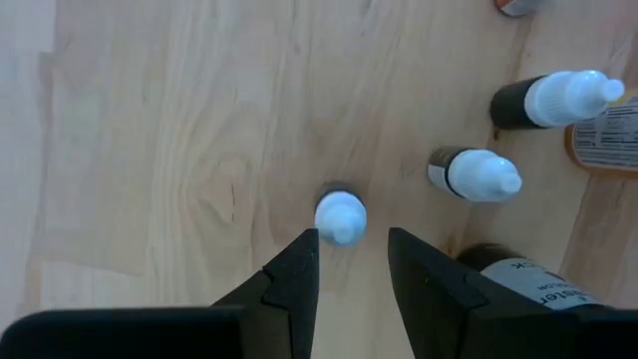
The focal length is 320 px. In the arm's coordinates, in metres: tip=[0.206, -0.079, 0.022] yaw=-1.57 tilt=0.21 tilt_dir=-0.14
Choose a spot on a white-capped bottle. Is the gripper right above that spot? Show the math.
White-capped bottle: at (340, 215)
Where the gripper would land: (351, 239)
Offset right in the picture ≈ -0.004 m
Offset up in the picture ≈ 0.008 m
Picture right, in the arm's axes = (cos(yaw), sin(yaw)) = (cos(-1.57), sin(-1.57)) = (0.001, -1.000)
Picture up, in the arm's axes = (-sin(yaw), cos(yaw)) = (1.000, 0.001)
Move = offset right × picture right + offset up × picture up = -0.004 × (0.001, -1.000) + 0.008 × (1.000, 0.001) = (0.008, 0.004) m
Goal = tip + move = (0.206, -0.079) + (0.008, 0.004) = (0.214, -0.075) m
Length of the move = √(0.008² + 0.004²) = 0.009 m
Lined up (within 0.02 m)? 0.009 < 0.02, so yes
